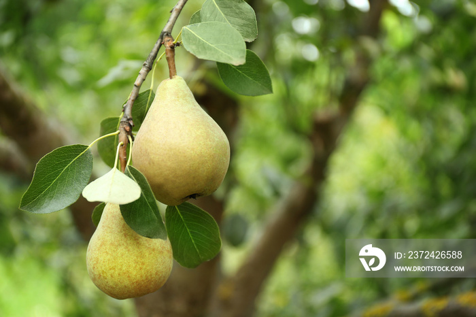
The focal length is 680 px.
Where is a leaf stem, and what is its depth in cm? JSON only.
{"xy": [103, 137], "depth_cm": 54.5}
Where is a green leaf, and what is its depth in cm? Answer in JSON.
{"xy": [58, 179], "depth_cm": 49.7}
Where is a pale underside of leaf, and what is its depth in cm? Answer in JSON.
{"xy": [113, 188], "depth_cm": 44.2}
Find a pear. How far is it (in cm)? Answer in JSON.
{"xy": [179, 146], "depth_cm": 48.4}
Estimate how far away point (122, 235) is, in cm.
50.1
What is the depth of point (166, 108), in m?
0.51
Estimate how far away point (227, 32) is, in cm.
47.8
